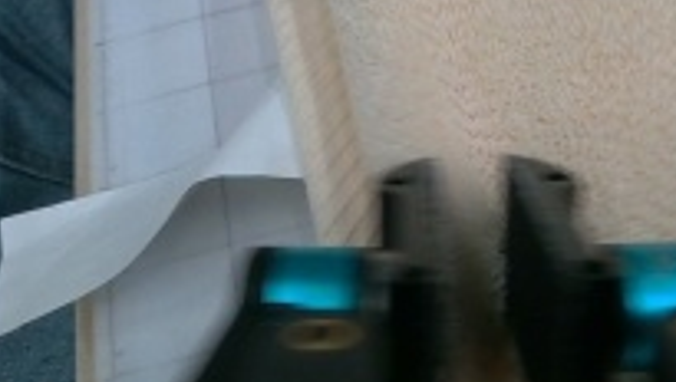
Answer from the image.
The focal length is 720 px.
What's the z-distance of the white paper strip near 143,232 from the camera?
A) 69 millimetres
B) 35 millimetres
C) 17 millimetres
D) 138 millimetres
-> D) 138 millimetres
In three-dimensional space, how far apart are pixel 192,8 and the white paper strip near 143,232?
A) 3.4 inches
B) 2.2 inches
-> B) 2.2 inches
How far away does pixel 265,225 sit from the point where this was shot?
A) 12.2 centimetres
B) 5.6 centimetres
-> A) 12.2 centimetres
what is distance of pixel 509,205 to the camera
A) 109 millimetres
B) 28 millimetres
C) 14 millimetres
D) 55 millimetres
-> A) 109 millimetres
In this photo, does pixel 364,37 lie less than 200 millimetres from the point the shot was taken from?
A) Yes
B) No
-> A) Yes
